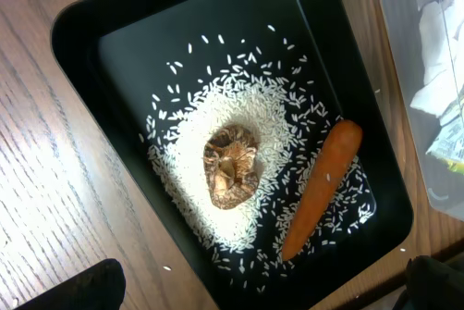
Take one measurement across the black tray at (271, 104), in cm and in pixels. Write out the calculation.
Real size ~ 19.6 cm
Endpoints: (141, 189), (356, 49)
Size in the image = sqrt((356 - 141)**2 + (189 - 49)**2) = 257 px
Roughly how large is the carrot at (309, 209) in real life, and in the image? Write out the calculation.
Real size ~ 13.6 cm
Endpoints: (284, 260), (353, 122)
Size in the image = sqrt((353 - 284)**2 + (260 - 122)**2) = 154 px
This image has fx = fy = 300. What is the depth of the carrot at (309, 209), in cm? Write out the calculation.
Distance = focal length * real size / size in the image = 300 * 13.6 / 154 = 26.5 cm
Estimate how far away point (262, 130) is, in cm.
25.3
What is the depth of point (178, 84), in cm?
22.7
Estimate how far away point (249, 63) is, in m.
0.240
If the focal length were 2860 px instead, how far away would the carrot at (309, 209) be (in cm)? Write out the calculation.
Distance = focal length * real size / size in the image = 2860 * 13.6 / 154 = 252.6 cm
